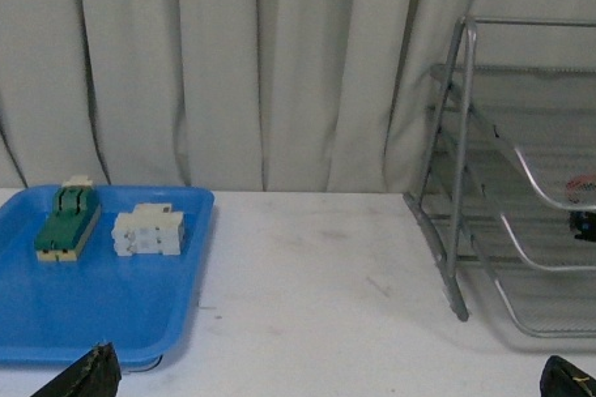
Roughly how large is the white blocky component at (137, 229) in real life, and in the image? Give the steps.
Real size ≈ 8.0 cm
Edge pixels: (113, 229), (183, 229)
Size in pixels = 183 - 113 = 70 px
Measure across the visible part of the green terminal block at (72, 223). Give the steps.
Real size ≈ 5.1 cm
Edge pixels: (51, 214), (91, 232)
Size in pixels = sqrt((91 - 51)^2 + (232 - 214)^2) = 44 px
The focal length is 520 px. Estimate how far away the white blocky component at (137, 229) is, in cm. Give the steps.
Distance from the camera = focal length * real size / size in pixels = 520 * 8.0 / 70 = 59.4 cm
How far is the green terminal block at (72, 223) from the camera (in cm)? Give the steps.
Distance from the camera = focal length * real size / size in pixels = 520 * 5.1 / 44 = 60.3 cm
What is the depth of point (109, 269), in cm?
58.9
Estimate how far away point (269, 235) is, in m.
0.660
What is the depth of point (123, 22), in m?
0.622
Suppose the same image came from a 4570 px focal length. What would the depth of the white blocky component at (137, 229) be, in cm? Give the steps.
Distance from the camera = focal length * real size / size in pixels = 4570 * 8.0 / 70 = 522.3 cm
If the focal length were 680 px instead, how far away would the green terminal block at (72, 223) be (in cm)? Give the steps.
Distance from the camera = focal length * real size / size in pixels = 680 * 5.1 / 44 = 78.8 cm
